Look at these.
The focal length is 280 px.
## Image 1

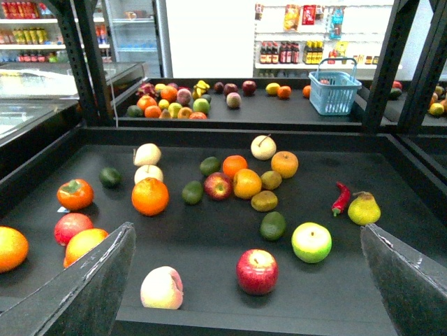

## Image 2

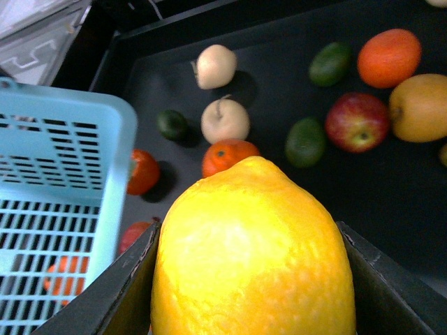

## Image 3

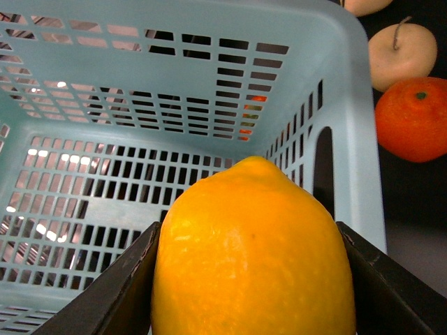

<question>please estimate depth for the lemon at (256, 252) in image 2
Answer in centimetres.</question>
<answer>Depth: 6.7 centimetres.</answer>
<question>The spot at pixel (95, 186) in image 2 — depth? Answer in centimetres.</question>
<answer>About 40.0 centimetres from the camera.</answer>
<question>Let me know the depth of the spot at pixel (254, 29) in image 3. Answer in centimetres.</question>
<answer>Roughly 20.4 centimetres.</answer>
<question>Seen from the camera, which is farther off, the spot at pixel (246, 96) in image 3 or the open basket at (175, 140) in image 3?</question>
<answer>the open basket at (175, 140) in image 3</answer>
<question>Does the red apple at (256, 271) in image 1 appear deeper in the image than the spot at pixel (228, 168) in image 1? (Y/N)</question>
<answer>N</answer>
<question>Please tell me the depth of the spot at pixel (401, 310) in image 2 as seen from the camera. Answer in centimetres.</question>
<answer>It's roughly 6.4 centimetres from the lens.</answer>
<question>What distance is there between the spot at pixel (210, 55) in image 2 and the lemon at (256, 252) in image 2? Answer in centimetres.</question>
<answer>Just about 52.1 centimetres.</answer>
